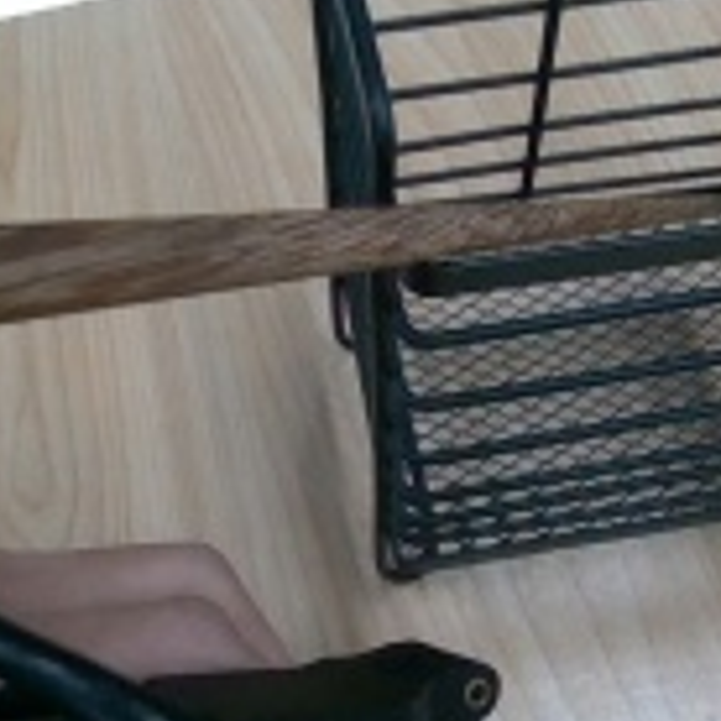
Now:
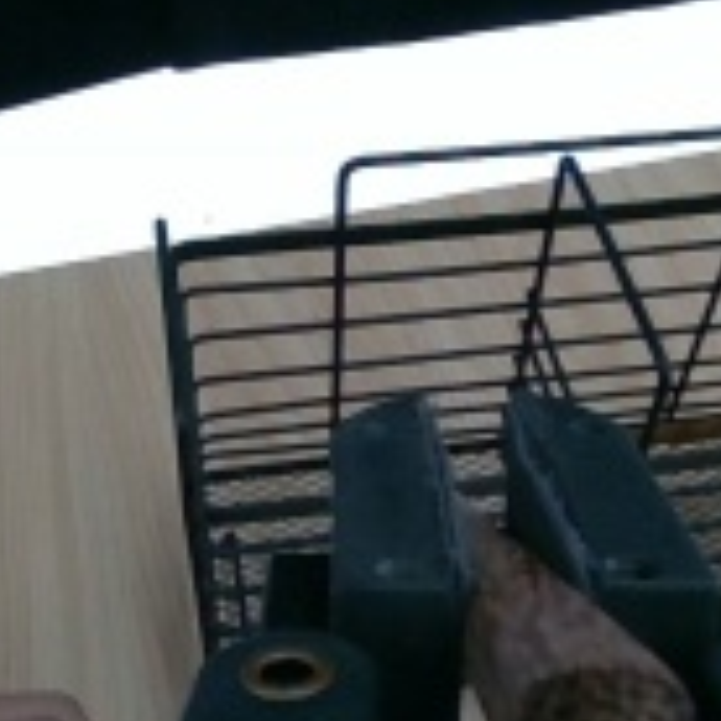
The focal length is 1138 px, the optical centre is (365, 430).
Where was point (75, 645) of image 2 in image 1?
[186, 471]
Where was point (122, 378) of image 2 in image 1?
[221, 129]
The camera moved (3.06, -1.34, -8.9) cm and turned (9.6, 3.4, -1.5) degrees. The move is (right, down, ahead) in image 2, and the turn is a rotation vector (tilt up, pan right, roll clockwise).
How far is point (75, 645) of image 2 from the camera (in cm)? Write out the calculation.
In image 1: (186, 471)
Lens distortion: small
Corrected for the turn = (186, 471) rotated by (-9.6, -3.4, 1.5) degrees = (108, 661)
Parallax in x = 108 - 75 = 33 px
Pixels from centre = 108 - 365 = -257 px
Depth = (focal length * move right - pixels from centre * move ahead) / parallax = (1138 * 3.06 - (-257) * (-8.9)) / 33 = (3482.28 - 2287.3) / 33 = 1194.98 / 33 = 36.2 cm
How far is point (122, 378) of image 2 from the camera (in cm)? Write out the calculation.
In image 1: (221, 129)
Lens distortion: small
Corrected for the turn = (221, 129) rotated by (-9.6, -3.4, 1.5) degrees = (162, 320)
Parallax in y = 320 - 378 = -58 px
Pixels from centre = 320 - 430 = -110 px
Depth = (focal length * move down - pixels from centre * move ahead) / parallax = (1138 * (-1.34) - (-110) * (-8.9)) / (-58) = (-1524.92 - 979) / (-58) = -2503.92 / (-58) = 43.2 cm
